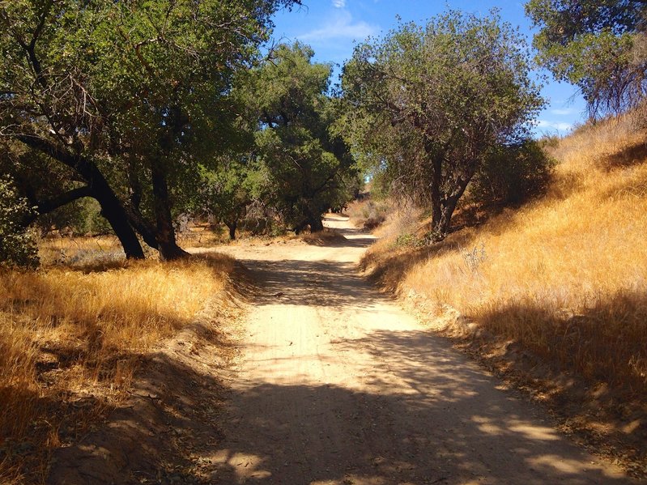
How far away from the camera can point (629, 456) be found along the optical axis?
146 inches

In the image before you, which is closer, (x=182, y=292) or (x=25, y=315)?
(x=25, y=315)

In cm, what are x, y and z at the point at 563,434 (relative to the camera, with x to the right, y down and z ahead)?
(231, 184, 420)

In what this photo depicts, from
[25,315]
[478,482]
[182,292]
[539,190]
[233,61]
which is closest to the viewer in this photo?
[478,482]

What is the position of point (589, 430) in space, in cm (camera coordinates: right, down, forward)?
(256, 180, 419)

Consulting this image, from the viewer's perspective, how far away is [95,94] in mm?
10133

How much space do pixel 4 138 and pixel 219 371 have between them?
841cm

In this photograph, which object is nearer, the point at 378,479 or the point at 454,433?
the point at 378,479

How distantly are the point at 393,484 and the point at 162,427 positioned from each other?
2.22 meters

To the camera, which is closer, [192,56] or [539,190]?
[192,56]

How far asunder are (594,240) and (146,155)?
10.9 metres

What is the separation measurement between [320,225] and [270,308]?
23.3 m

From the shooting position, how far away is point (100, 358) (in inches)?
195

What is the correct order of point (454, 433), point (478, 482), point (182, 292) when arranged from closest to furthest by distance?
point (478, 482), point (454, 433), point (182, 292)

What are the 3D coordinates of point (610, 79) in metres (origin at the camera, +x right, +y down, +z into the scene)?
(7.98, -4.52, 12.12)

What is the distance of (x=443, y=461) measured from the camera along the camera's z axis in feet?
12.3

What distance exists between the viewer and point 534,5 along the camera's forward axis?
16876 mm

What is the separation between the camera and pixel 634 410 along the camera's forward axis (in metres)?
4.16

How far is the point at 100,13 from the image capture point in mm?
9181

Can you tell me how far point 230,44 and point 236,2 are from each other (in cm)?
194

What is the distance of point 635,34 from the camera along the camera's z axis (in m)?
13.4

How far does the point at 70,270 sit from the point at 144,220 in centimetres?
367

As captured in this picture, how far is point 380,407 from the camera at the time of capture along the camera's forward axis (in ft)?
15.8
